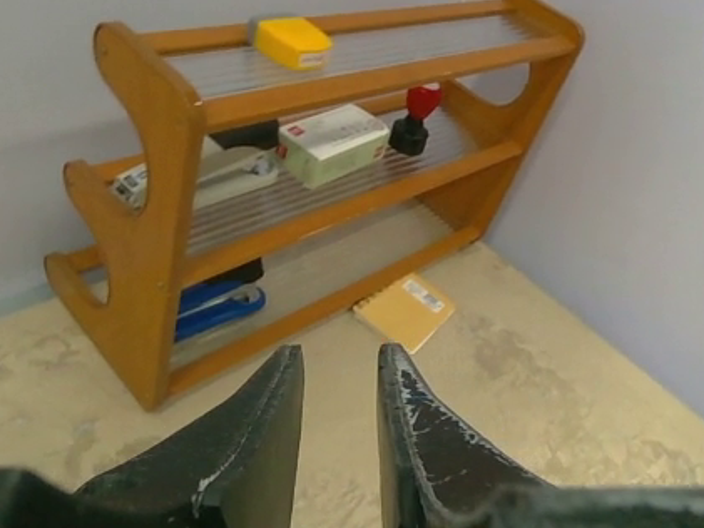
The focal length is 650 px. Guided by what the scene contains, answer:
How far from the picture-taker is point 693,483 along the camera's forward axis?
0.662 meters

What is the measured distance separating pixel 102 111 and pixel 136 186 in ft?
0.432

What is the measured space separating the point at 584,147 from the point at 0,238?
0.636 metres

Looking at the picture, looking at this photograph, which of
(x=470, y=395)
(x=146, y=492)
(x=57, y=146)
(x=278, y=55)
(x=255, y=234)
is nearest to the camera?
(x=146, y=492)

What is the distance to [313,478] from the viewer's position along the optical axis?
55.9cm

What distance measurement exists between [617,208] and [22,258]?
64.9cm

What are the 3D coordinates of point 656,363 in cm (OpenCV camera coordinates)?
(37.8, 12.4, 79.3)

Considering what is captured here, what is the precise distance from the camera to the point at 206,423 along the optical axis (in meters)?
0.099

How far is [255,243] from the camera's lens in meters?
0.516

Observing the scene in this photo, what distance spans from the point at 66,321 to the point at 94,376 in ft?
0.230

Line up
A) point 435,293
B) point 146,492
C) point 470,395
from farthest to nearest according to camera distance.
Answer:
1. point 435,293
2. point 470,395
3. point 146,492

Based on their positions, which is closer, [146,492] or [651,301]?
[146,492]

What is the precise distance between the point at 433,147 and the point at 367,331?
0.216 m

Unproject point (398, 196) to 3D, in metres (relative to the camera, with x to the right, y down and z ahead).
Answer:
(0.046, -0.066, 0.628)

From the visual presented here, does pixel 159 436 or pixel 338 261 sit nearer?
pixel 159 436

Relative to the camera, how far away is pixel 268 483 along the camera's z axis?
9.3cm

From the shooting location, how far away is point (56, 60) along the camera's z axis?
20.39 inches

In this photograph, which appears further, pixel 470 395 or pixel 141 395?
pixel 470 395

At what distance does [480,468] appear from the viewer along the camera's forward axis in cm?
8.2

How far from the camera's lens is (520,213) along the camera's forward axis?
872 millimetres

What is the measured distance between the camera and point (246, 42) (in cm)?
47.1

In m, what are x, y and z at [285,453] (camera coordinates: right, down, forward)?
(-0.011, 0.032, 0.111)

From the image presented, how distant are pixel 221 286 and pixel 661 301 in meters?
0.515
